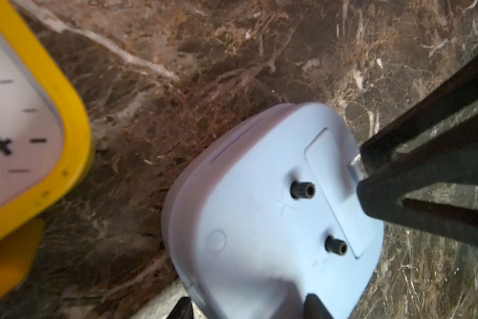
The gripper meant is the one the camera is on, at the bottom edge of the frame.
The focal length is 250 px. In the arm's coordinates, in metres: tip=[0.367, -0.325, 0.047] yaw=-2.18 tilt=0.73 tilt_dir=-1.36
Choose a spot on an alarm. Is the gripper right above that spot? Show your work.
Alarm: pixel (262, 229)
Going straight down, the gripper lands at: (246, 308)
Error right in the picture ≈ 0.000 m
Error up in the picture ≈ 0.030 m
Picture right, in the arm's axes = (cos(yaw), sin(yaw)) = (cos(-2.18), sin(-2.18)) = (-0.572, -0.820)
Picture up, in the arm's axes = (-sin(yaw), cos(yaw)) = (0.820, -0.572)
Move = error right × picture right + error up × picture up = 0.000 × (-0.572, -0.820) + 0.030 × (0.820, -0.572) = (0.025, -0.017) m
New position = tip + move = (0.367, -0.325) + (0.025, -0.017) = (0.392, -0.342) m
Distance to move = √(0.025² + (-0.017)²) = 0.030 m
Lined up (within 0.02 m)? 0.030 ≥ 0.02, so no
